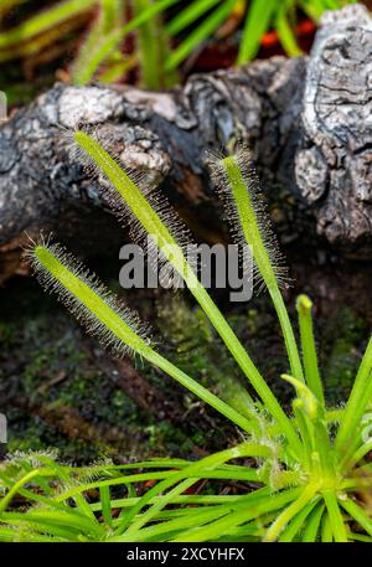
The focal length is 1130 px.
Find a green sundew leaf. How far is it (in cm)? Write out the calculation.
Position in the image: (181, 266)
Endpoints: (82, 132), (298, 449)
Apparent size = √((298 − 82)² + (449 − 132)²) = 384 px
Real size ≈ 7.5 cm
Depth = focal length × real size ÷ apparent size = 1130 × 7.5 ÷ 384 = 22.1 cm
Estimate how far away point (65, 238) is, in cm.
27.3
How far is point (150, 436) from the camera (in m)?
0.26
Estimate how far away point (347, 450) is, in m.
0.21
